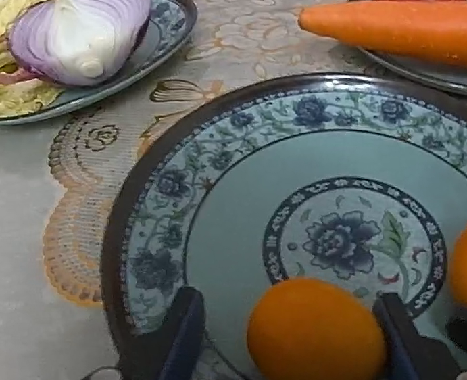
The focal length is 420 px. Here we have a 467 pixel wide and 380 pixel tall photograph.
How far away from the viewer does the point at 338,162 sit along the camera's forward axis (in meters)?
0.171

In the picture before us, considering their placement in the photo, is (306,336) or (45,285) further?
(45,285)

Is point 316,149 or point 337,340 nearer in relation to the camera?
point 337,340

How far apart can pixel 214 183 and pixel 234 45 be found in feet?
0.432

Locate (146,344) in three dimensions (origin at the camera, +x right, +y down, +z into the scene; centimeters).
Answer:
(-2.1, 3.6, 9.0)

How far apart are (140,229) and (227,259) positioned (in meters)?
0.033

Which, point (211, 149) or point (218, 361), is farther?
point (211, 149)

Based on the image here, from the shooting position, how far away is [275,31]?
0.888ft

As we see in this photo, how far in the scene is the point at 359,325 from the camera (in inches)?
3.76

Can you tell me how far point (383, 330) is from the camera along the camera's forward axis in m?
0.097

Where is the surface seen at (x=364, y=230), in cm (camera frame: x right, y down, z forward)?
(4.8, 1.5, 14.8)

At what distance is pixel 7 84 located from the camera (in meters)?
0.212

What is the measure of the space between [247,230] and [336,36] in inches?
4.69

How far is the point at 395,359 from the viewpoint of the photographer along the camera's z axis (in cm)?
8.7

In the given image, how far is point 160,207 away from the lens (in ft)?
0.513

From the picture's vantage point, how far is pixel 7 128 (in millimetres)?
227

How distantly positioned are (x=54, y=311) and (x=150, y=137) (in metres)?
0.098
